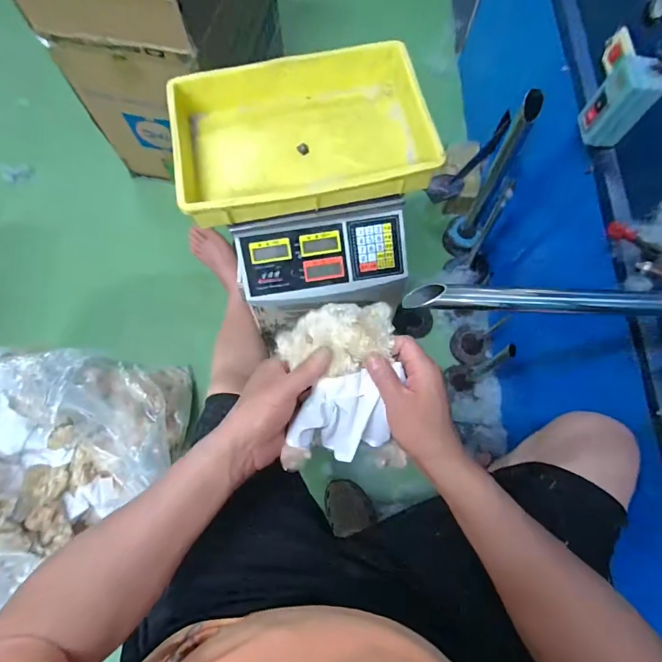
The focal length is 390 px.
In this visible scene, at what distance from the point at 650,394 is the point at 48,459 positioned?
3.456 ft

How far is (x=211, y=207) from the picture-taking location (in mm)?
527

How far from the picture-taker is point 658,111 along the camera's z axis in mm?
541

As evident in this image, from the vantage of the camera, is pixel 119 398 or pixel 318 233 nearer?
pixel 318 233

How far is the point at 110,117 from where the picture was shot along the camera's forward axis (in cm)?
102.8

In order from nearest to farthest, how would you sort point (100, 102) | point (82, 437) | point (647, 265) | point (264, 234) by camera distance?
point (647, 265) < point (264, 234) < point (82, 437) < point (100, 102)

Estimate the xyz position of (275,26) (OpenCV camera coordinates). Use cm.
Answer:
(-16.1, -88.4, 116.1)

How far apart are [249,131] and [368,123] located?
18.7 centimetres

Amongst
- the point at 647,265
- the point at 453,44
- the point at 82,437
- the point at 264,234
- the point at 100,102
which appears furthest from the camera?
the point at 453,44

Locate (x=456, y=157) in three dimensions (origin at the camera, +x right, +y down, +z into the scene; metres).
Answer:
(0.367, -0.501, 1.149)

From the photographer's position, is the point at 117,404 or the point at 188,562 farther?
the point at 117,404

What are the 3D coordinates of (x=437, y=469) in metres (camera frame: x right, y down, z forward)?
(0.098, 0.127, 0.350)

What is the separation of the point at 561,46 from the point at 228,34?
2.307ft

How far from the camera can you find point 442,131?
1.242 m

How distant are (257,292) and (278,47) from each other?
3.252 feet

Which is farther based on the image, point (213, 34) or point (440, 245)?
point (440, 245)

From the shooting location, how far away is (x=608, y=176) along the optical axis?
0.609m

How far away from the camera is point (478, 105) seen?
48.32 inches

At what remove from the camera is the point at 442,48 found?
4.754 ft

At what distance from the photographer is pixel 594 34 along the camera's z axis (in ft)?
2.164

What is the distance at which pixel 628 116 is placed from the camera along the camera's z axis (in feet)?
1.846

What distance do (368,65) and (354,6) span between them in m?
1.272

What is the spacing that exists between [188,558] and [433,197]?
1020mm
